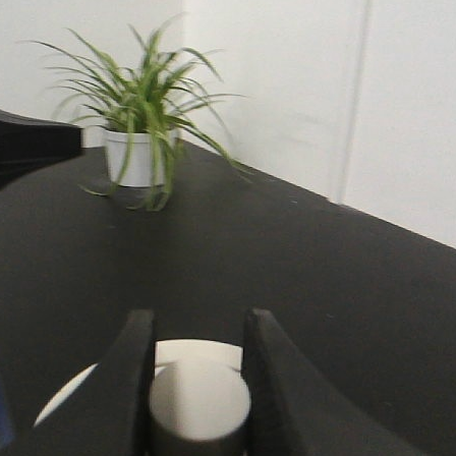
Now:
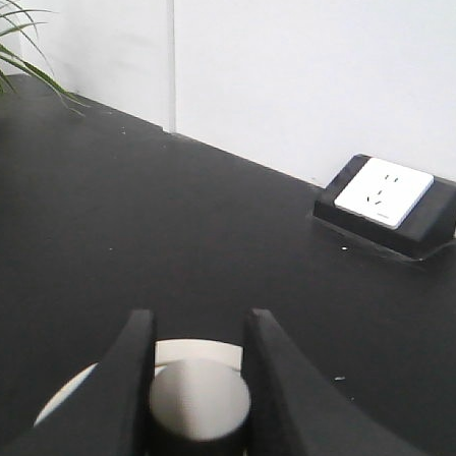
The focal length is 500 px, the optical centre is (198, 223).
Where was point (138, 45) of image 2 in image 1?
[312, 124]
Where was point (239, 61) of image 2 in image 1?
[424, 147]
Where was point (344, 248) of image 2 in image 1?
out of view
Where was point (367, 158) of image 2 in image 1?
out of view
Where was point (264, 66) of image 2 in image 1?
[453, 154]
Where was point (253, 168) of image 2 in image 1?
[433, 246]
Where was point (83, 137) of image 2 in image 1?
[261, 205]
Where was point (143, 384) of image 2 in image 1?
on the gripper
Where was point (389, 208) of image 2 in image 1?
out of view
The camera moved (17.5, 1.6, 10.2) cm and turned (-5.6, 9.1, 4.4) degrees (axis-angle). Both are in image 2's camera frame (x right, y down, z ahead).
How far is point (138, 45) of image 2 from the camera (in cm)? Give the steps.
Match in image 1: (312, 124)
Lens distortion: small
With the camera's turn undone = (312, 124) rotated by (5.6, -9.1, -4.4) degrees = (223, 69)
Shift in x = 223 - 138 = 85 px
Pixels from centre = 223 - 198 = 25 px
Depth = (focal length · move right - pixels from centre · move ahead) / shift = (500 · 17.5 - 25 · 10.2) / 85 = (8750 - 255) / 85 = 8495 / 85 = 99.9 cm
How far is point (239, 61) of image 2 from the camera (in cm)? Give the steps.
Match in image 1: (424, 147)
Lens distortion: small
With the camera's turn undone = (424, 147) rotated by (5.6, -9.1, -4.4) degrees = (330, 88)
Shift in x = 330 - 239 = 91 px
Pixels from centre = 330 - 198 = 132 px
Depth = (focal length · move right - pixels from centre · move ahead) / shift = (500 · 17.5 - 132 · 10.2) / 91 = (8750 - 1346.4) / 91 = 7403.6 / 91 = 81.4 cm
